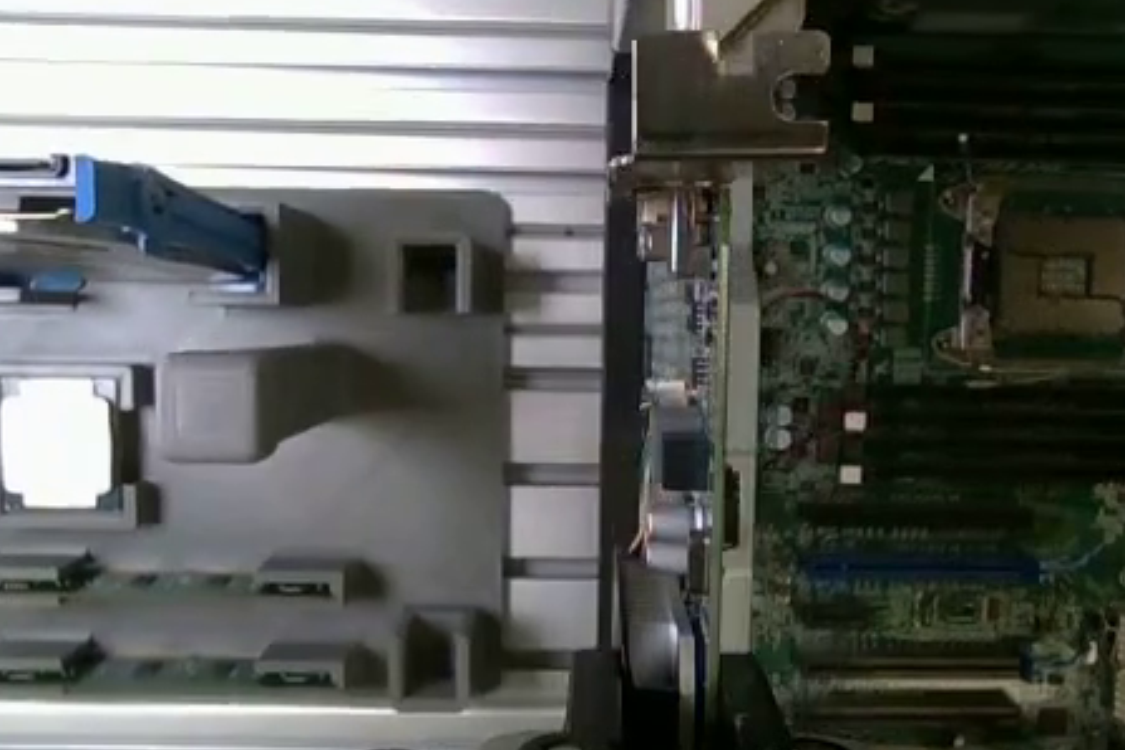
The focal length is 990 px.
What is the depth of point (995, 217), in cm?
38.2
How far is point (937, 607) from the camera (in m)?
0.399
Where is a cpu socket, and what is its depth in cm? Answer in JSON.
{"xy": [1058, 245], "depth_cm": 38.5}
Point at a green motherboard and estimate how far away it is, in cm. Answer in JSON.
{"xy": [1075, 497], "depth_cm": 39.5}
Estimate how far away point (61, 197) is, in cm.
24.3
